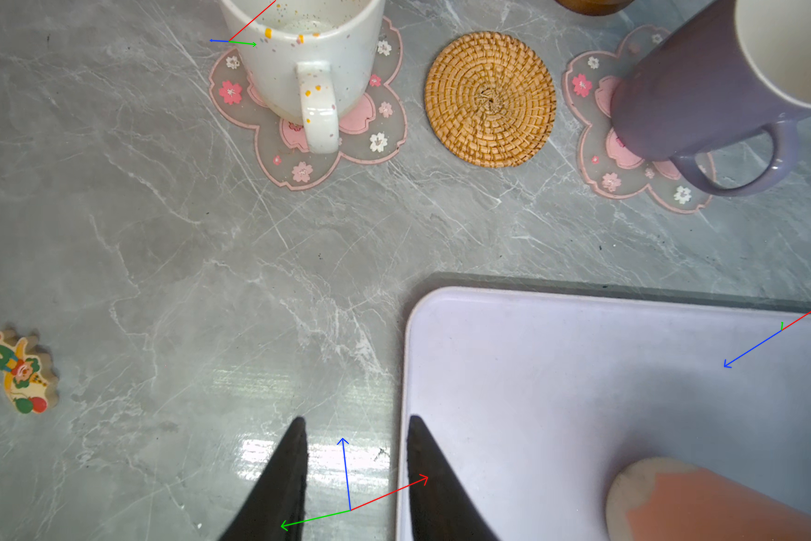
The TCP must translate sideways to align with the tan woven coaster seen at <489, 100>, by 10.6cm to the right.
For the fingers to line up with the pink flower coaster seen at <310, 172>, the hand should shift 3.7cm to the left.
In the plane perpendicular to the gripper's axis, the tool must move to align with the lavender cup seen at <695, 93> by 21.9cm to the right and 8.5cm up.
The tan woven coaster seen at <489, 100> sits 25.2cm from the camera.
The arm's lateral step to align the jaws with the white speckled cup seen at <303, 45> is 2.6cm to the left.
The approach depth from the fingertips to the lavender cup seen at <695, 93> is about 16.3cm.
